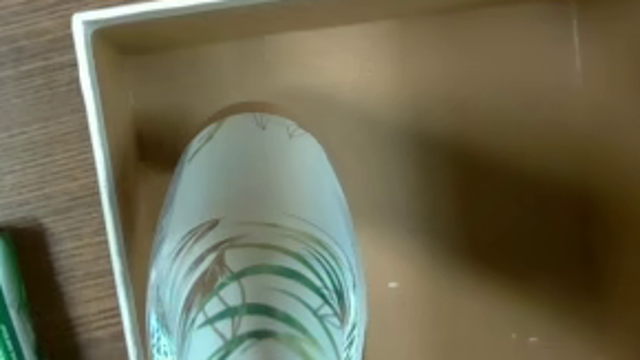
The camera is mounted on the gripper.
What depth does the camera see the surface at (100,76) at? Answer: 18.6 cm from the camera.
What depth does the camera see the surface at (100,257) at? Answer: 27.8 cm from the camera.
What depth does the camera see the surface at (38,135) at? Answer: 27.1 cm from the camera.
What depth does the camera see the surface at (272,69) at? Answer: 28.0 cm from the camera.
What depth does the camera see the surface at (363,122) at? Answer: 28.9 cm from the camera.
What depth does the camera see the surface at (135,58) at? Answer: 27.1 cm from the camera.
